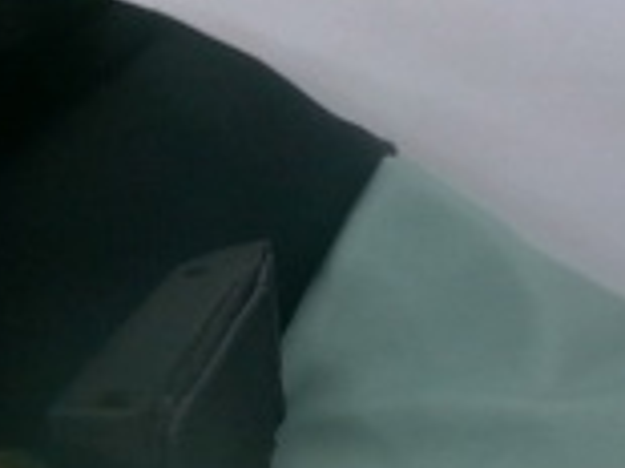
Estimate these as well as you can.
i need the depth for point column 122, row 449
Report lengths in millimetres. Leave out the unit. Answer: 68
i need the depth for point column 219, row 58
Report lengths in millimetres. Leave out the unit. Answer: 174
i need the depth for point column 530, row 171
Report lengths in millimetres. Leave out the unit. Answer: 146
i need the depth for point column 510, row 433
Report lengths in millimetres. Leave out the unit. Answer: 101
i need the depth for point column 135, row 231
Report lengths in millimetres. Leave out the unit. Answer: 155
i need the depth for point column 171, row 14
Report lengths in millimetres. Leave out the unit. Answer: 184
